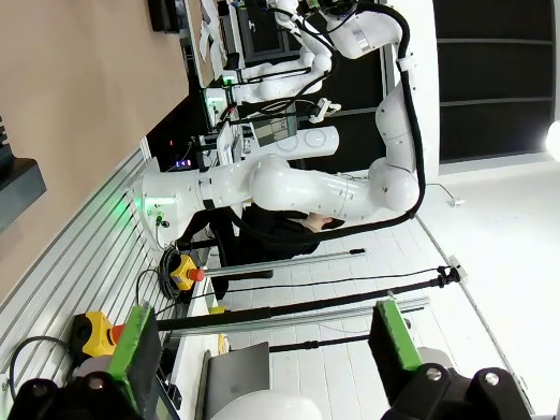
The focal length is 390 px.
the spot at pixel (509, 388) depth (from camera) ... 93 mm.
camera range to the spot at pixel (387, 75) ... 4679 mm.
depth at the spot at pixel (203, 136) ... 1970 mm.
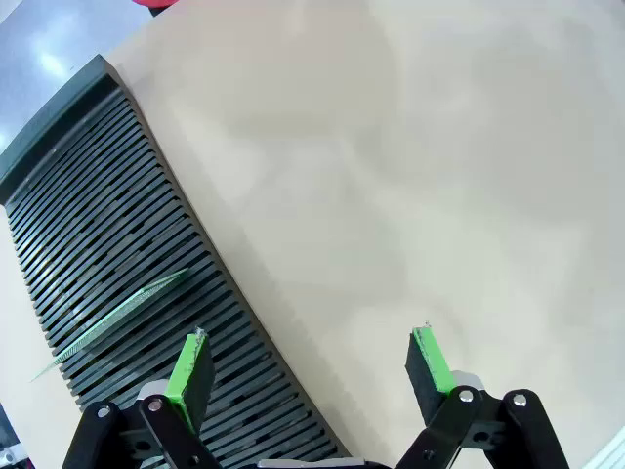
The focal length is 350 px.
the spot at pixel (508, 372) depth (from camera) ... 221 mm.
camera range to the spot at pixel (262, 237) ... 251 mm.
depth at the spot at pixel (158, 405) ... 88 mm.
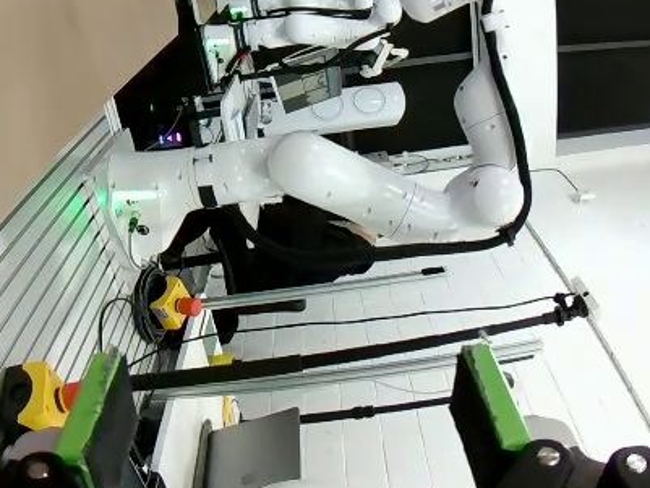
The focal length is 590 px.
the spot at pixel (196, 42) depth (from camera) ... 1799 mm.
camera range to the spot at pixel (145, 363) ... 994 mm.
depth at the spot at pixel (560, 336) ... 3381 mm.
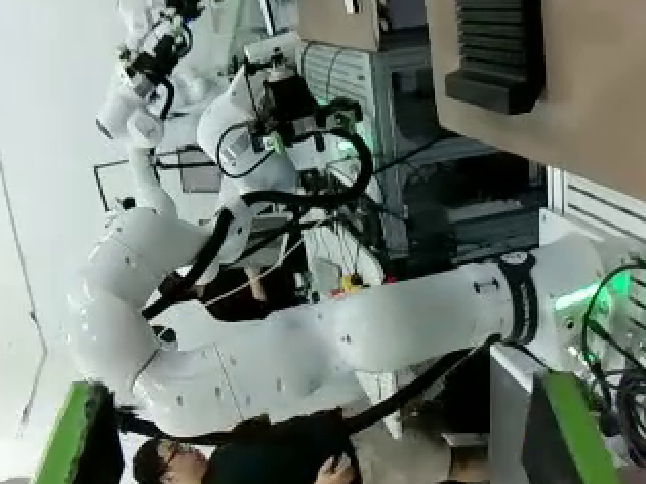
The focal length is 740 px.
the spot at pixel (640, 101) depth (from camera) ... 624 mm.
camera range to the spot at pixel (380, 130) ... 2030 mm.
depth at the spot at pixel (634, 158) ... 654 mm.
